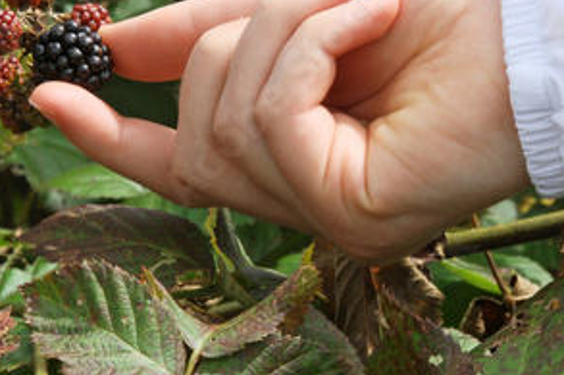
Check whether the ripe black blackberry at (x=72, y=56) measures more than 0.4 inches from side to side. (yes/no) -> yes
